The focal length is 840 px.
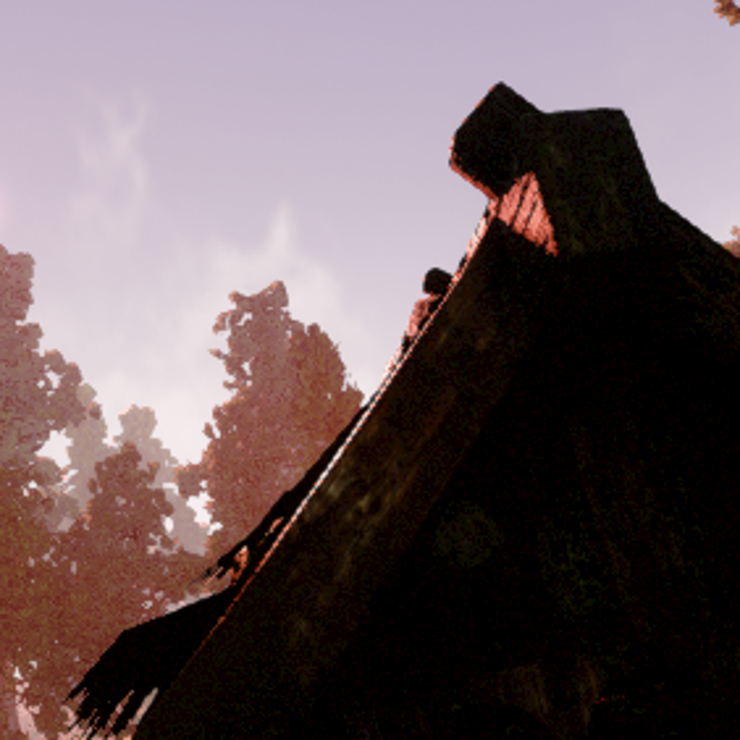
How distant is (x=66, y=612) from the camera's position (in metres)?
56.9

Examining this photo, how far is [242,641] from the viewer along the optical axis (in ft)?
7.41

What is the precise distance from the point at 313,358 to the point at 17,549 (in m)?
24.9

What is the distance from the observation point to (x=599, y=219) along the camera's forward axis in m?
2.60

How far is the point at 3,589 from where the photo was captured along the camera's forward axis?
56.4 m

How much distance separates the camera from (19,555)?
194 ft

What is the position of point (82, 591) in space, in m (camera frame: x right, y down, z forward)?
(-20.40, 16.16, 59.42)

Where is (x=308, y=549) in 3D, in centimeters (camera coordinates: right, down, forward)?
(-18, 53, 239)

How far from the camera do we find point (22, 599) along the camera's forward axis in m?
57.0

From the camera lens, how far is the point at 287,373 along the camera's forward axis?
75173mm

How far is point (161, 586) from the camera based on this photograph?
59.9 meters

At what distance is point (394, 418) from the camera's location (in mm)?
2621

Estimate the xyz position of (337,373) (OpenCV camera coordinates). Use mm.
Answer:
(-2461, 741, 65266)
